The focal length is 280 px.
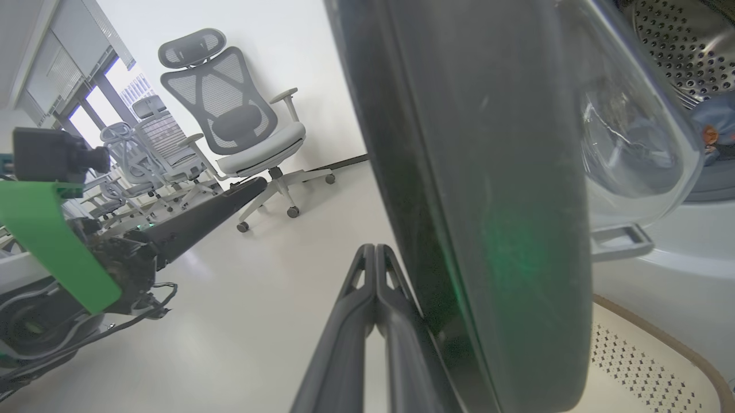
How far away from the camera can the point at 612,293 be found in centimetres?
36.6

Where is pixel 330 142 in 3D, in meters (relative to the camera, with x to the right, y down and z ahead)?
(-0.220, -0.359, 1.677)

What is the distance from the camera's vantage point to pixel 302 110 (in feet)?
5.272

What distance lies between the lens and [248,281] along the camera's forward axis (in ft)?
3.330

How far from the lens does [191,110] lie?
1.447 m

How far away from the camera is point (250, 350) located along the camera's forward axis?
0.719 meters

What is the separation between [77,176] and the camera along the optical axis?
0.301 meters

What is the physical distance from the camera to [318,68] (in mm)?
1457

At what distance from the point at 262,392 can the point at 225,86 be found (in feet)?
4.796

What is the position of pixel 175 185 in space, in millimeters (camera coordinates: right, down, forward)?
(-1983, -180, 2880)

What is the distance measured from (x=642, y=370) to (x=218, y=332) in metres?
0.946

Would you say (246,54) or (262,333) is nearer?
(262,333)

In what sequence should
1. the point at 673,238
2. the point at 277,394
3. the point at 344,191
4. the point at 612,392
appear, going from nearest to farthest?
1. the point at 673,238
2. the point at 612,392
3. the point at 277,394
4. the point at 344,191

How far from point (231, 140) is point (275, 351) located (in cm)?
126.9

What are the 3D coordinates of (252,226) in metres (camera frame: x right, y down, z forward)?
(-0.602, 0.121, 1.473)

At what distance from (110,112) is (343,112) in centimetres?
259.6

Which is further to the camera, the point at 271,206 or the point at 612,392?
the point at 271,206

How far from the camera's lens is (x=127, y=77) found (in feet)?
7.662

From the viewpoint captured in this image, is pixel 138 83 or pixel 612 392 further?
pixel 138 83

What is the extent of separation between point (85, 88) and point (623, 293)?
386.5cm

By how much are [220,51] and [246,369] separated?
4.841 feet

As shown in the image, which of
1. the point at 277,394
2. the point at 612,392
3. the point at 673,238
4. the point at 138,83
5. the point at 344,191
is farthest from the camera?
the point at 138,83

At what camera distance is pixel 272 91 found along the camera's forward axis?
1.581 meters
